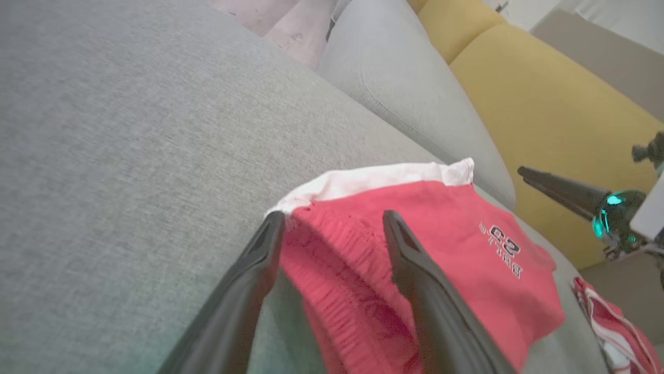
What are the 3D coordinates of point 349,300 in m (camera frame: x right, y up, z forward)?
(0.008, -0.046, 0.113)

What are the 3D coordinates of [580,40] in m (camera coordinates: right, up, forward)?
(1.167, 0.746, 1.115)

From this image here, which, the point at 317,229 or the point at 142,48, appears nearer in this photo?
the point at 317,229

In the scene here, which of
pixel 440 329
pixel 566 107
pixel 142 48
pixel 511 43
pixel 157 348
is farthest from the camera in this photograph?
pixel 511 43

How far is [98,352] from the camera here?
0.08 metres

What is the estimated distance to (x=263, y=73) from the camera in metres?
0.22

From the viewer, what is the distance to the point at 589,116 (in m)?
0.66

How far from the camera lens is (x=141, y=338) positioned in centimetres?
8.6

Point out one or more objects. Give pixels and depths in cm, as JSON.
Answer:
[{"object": "yellow cushion", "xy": [544, 104], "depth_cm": 79.0}]

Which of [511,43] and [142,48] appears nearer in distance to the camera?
[142,48]

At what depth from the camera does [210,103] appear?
161 millimetres

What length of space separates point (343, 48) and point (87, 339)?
77.8 cm

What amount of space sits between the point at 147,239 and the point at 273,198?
0.06 metres

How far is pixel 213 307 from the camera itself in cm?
6.3

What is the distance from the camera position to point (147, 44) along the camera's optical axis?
0.16m

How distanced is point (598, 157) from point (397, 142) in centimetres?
65.4

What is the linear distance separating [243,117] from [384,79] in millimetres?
434

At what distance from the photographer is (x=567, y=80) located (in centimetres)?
76.9
